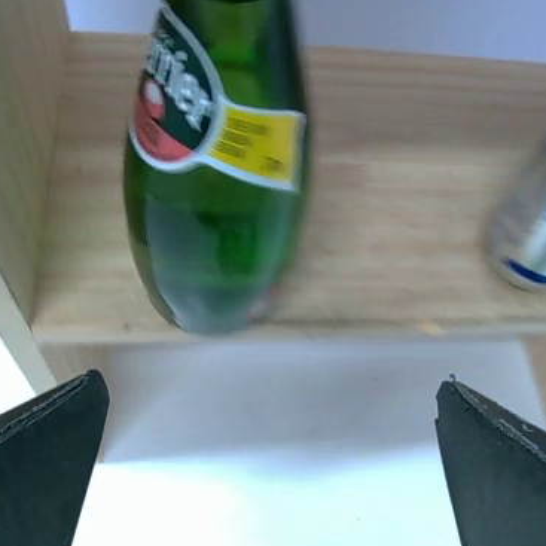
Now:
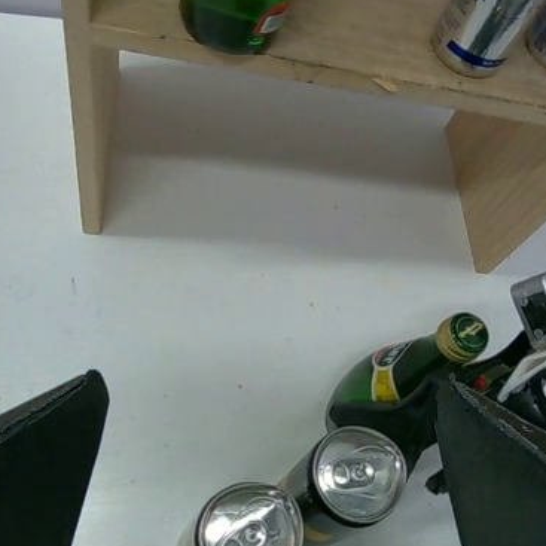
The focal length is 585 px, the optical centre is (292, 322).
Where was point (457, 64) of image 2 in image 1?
[521, 281]
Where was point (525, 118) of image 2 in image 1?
out of view
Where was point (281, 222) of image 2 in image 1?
[313, 411]
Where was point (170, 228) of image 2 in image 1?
[181, 440]
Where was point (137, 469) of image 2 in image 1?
out of view
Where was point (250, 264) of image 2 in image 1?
[279, 474]
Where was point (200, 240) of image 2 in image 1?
[217, 451]
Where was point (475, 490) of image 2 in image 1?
on the gripper
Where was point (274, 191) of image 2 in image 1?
[301, 370]
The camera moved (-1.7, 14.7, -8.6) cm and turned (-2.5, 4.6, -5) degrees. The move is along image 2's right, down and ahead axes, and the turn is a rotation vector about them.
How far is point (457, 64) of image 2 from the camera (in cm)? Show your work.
Same point in image 1: (521, 281)
Lens distortion: small
Corrected for the turn = (521, 281) rotated by (2.5, -4.6, 5) degrees = (473, 274)
Parallax in y = 274 - 64 = 210 px
Pixels from centre = 274 - 322 = -48 px
Depth = (focal length * move down - pixels from centre * move ahead) / parallax = (585 * 14.7 - (-48) * (-8.6)) / 210 = (8599.5 - 412.8) / 210 = 8186.7 / 210 = 39.0 cm
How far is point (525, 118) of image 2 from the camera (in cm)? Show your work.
Same point in image 1: out of view, so can't triangulate
Depth by eye ~ 40.6 cm
